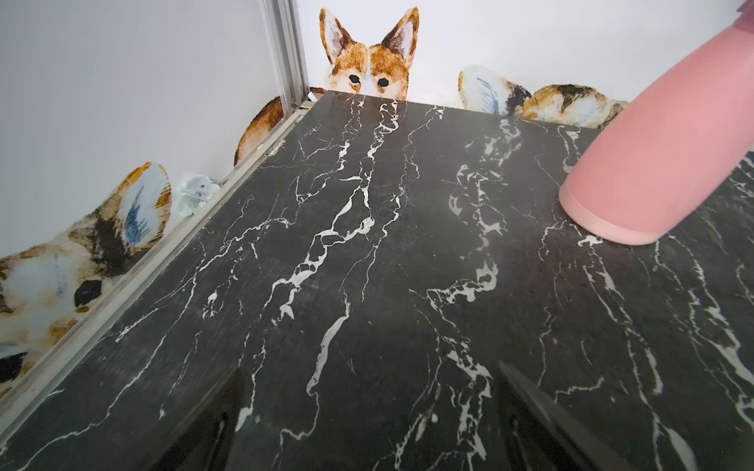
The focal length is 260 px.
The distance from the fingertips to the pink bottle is 0.24m.
